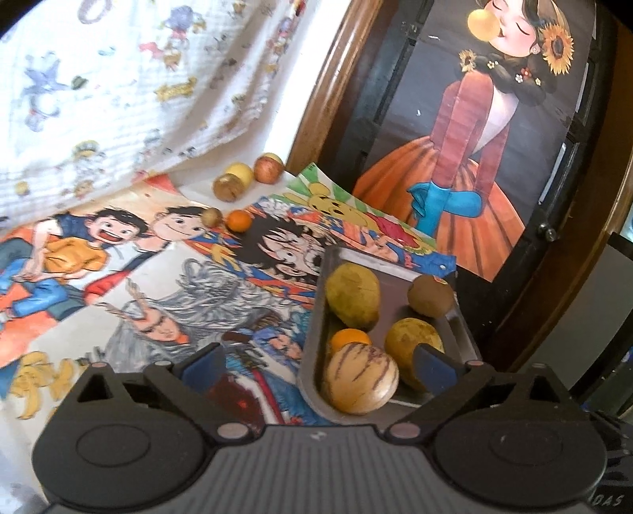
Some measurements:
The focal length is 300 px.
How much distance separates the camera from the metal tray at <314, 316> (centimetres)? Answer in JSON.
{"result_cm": 27}
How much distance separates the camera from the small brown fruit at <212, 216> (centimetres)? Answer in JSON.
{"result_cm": 35}
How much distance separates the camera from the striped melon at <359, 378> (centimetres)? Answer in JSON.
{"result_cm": 18}
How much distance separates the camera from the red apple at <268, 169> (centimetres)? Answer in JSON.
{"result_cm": 60}
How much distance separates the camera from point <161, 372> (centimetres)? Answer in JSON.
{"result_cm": 8}
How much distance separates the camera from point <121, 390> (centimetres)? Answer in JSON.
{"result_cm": 7}
